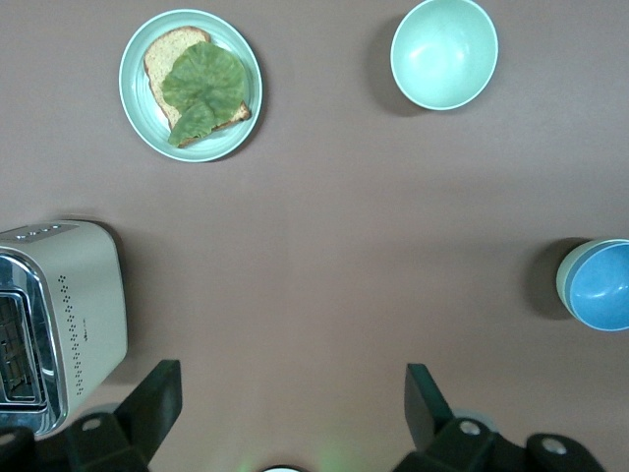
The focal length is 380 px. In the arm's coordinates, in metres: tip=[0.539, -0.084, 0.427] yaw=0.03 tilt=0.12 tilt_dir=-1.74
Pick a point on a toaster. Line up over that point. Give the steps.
Toaster: at (62, 297)
Going straight down, the gripper lands at: (317, 223)
Error right in the picture ≈ -0.311 m
Error up in the picture ≈ -0.062 m
Picture right, in the arm's axes = (cos(yaw), sin(yaw)) = (cos(0.03), sin(0.03)) = (1.000, 0.030)
Picture up, in the arm's axes = (-sin(yaw), cos(yaw)) = (-0.030, 1.000)
Move = error right × picture right + error up × picture up = -0.311 × (1.000, 0.030) + (-0.062) × (-0.030, 1.000) = (-0.309, -0.071) m
Goal = tip + move = (0.539, -0.084) + (-0.309, -0.071) = (0.230, -0.155) m
Length of the move = √((-0.309)² + (-0.071)²) = 0.317 m
Lined up before moving (within 0.02 m)? 0.317 ≥ 0.02, so no
